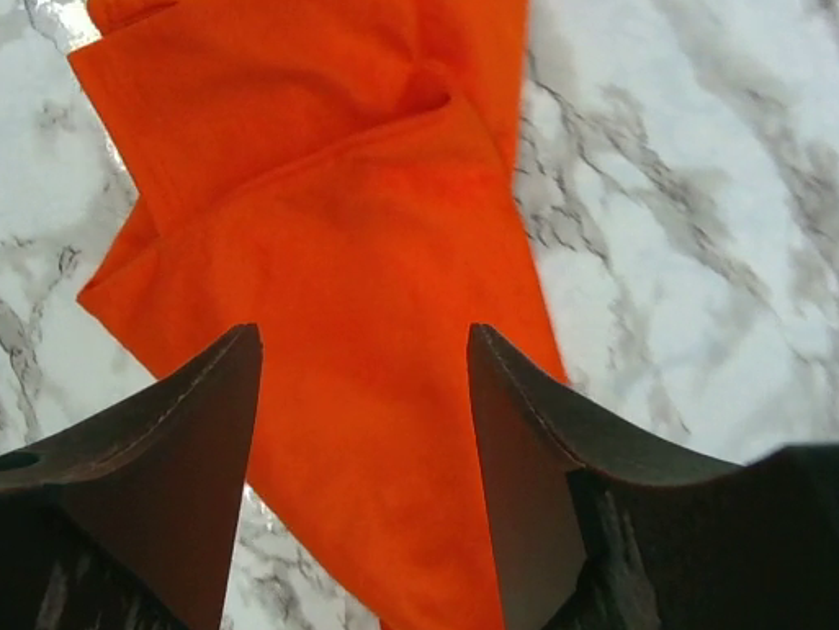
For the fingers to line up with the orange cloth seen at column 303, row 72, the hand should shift 2.5 cm to the left.
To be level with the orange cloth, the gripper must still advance 12.8 cm.
